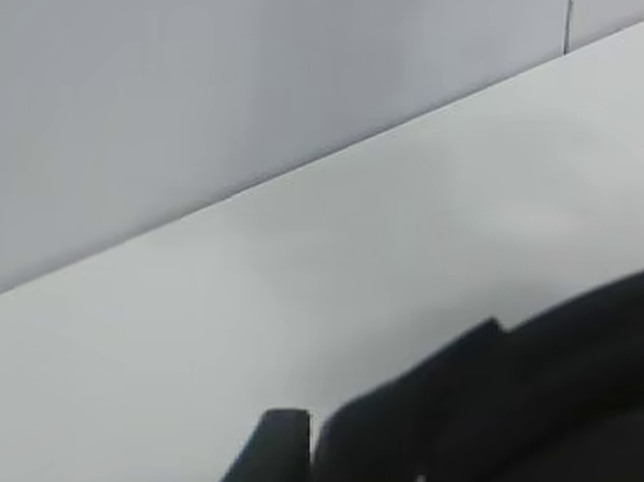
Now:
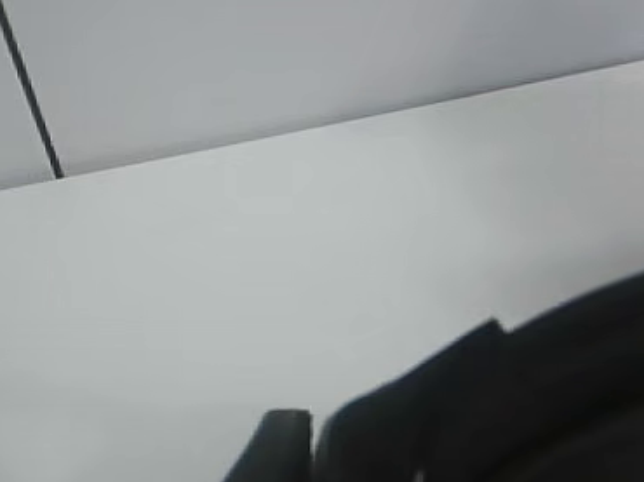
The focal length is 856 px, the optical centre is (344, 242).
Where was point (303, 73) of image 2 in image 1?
[85, 201]
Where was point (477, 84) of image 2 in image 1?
[265, 171]
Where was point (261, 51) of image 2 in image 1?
[35, 190]
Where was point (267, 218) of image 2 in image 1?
[71, 354]
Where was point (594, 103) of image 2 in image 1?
[375, 170]
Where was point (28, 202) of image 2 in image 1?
out of view
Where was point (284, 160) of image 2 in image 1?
[84, 288]
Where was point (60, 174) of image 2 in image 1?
out of view
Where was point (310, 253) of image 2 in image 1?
[117, 382]
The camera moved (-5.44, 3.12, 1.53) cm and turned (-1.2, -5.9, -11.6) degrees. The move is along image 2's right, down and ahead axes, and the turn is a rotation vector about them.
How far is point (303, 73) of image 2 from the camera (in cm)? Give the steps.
Same point in image 1: (85, 201)
Lens distortion: small
With the camera's turn undone = (85, 201) rotated by (1.2, 5.9, 11.6) degrees = (193, 143)
Parallax in x = 193 - 303 = -110 px
Pixels from centre = 193 - 344 = -151 px
Depth = (focal length * move right - pixels from centre * move ahead) / parallax = (856 * (-5.44) - (-151) * 1.53) / (-110) = (-4656.64 - (-231.03)) / (-110) = -4425.61 / (-110) = 40.2 cm
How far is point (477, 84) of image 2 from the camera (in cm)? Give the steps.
Same point in image 1: (265, 171)
Lens distortion: small
With the camera's turn undone = (265, 171) rotated by (1.2, 5.9, 11.6) degrees = (370, 148)
Parallax in x = 370 - 477 = -107 px
Pixels from centre = 370 - 344 = 26 px
Depth = (focal length * move right - pixels from centre * move ahead) / parallax = (856 * (-5.44) - 26 * 1.53) / (-107) = (-4656.64 - 39.78) / (-107) = -4696.42 / (-107) = 43.9 cm
